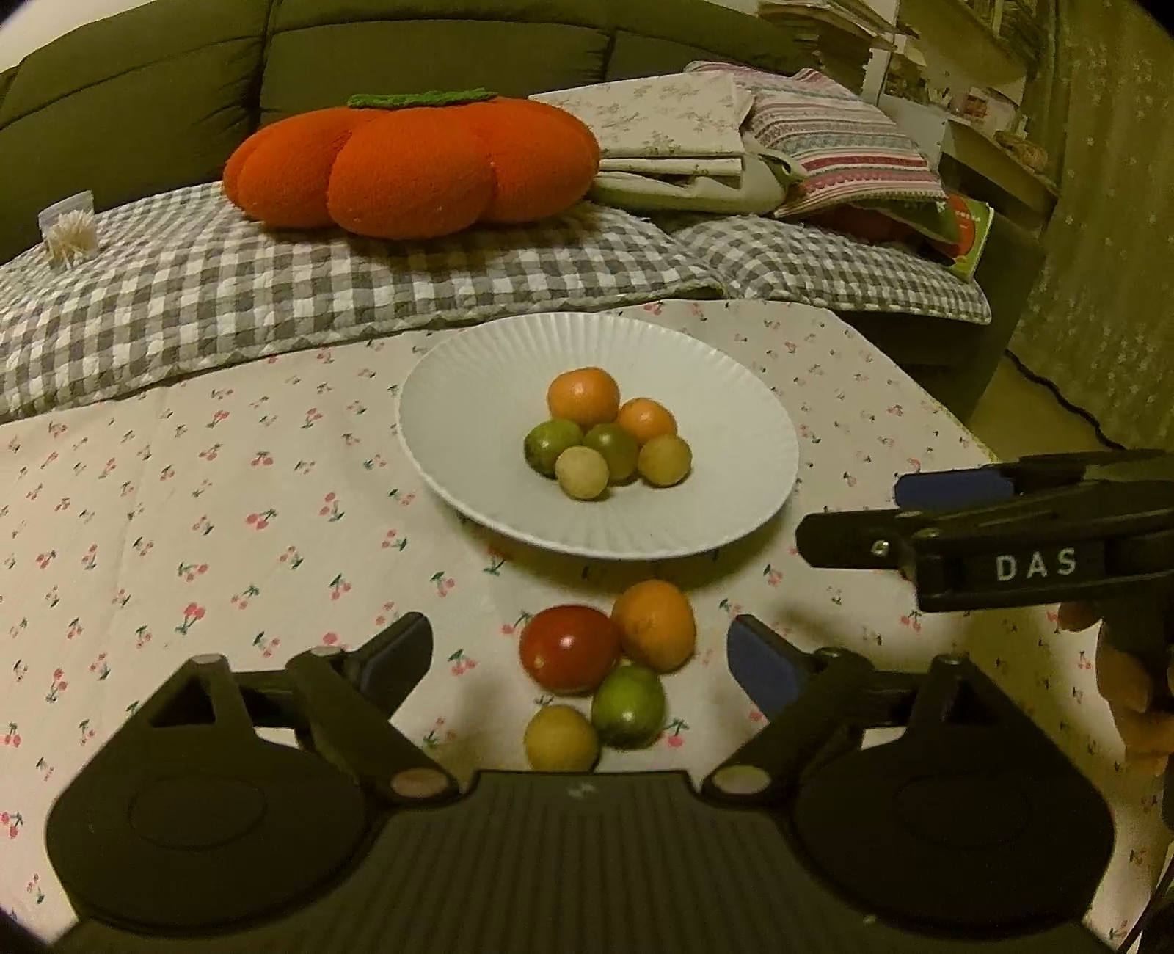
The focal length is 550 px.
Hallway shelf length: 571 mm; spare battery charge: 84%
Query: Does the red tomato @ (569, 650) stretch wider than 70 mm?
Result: no
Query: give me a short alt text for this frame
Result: An open gripper faces small colourful fruits on a cherry-print tablecloth, with more on a white plate behind them.
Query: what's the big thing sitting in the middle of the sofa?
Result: orange pumpkin-shaped cushion
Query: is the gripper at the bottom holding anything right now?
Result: no, nothing, jaws are open
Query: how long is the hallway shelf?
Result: The hallway shelf is 571 mm long.
